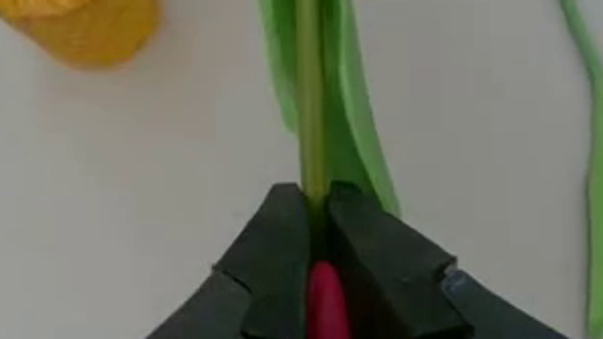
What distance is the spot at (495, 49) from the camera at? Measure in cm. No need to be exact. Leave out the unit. 30
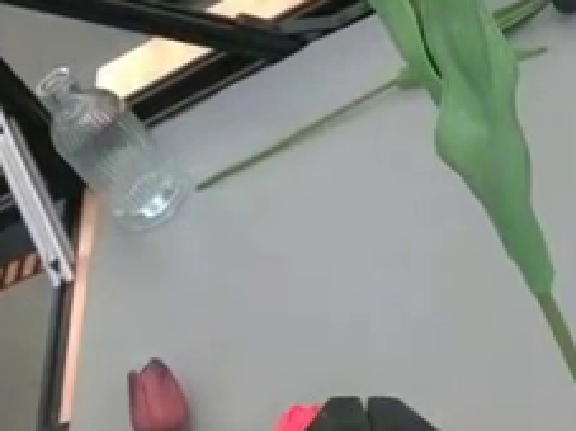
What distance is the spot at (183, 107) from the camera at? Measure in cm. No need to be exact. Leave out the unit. 71
